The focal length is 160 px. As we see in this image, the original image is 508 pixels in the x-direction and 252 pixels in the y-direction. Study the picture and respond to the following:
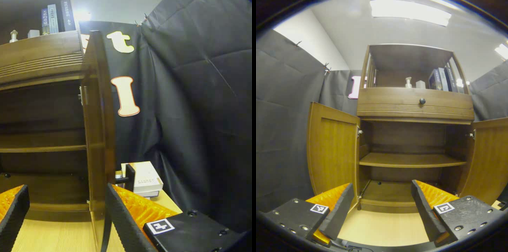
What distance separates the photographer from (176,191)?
1.054 m

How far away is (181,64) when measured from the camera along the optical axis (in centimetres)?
93.0

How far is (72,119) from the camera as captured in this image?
2.422 ft

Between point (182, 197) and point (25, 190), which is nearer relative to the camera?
point (25, 190)

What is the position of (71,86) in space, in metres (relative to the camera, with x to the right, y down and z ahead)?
(-0.256, -0.221, 0.708)

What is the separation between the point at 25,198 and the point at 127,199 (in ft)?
0.306

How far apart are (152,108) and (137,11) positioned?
97.8 cm

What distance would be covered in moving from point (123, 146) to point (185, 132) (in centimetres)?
45.0

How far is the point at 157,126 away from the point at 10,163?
3.390ft

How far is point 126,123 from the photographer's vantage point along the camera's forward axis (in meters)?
1.104

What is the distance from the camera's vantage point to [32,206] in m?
0.464

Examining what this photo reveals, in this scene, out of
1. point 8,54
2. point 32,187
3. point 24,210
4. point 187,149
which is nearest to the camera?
point 24,210

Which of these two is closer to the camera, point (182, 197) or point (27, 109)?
point (27, 109)

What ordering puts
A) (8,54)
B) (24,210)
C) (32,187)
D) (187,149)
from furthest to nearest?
1. (187,149)
2. (32,187)
3. (8,54)
4. (24,210)

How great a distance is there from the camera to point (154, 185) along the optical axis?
0.620 meters

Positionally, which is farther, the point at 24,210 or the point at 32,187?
the point at 32,187

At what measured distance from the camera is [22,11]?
0.468m

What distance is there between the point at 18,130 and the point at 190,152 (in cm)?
106.6

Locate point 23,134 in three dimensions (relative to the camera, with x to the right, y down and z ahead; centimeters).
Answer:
(-46.7, 4.9, 61.2)

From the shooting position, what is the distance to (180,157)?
3.414 ft

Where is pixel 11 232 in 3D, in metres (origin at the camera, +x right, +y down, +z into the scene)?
(-0.064, 0.084, 0.061)

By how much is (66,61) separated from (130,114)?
758 mm

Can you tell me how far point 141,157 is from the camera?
1.187 metres
